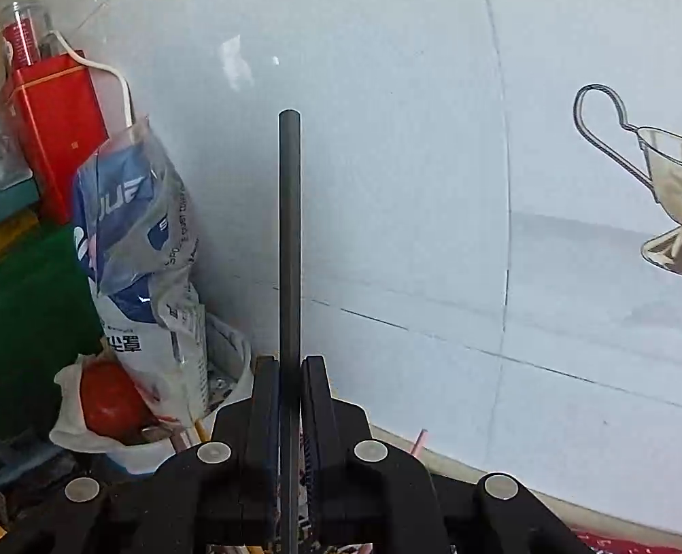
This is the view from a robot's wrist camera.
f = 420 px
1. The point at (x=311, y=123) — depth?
Estimated at 0.245 meters.
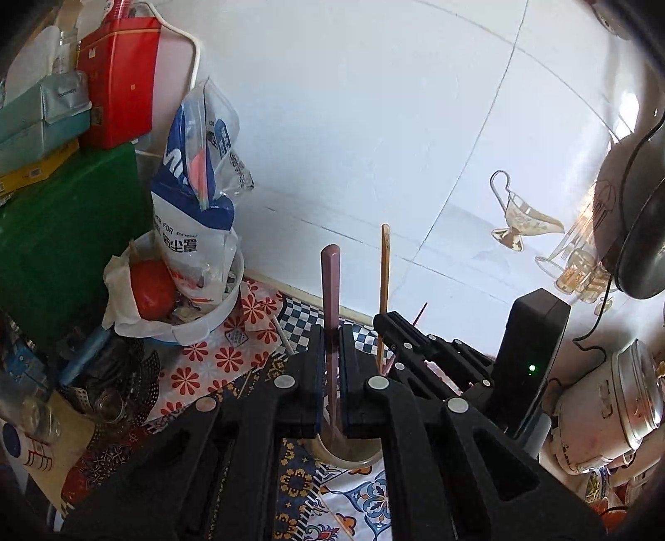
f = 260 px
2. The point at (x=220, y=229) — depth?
Estimated at 0.217 meters.
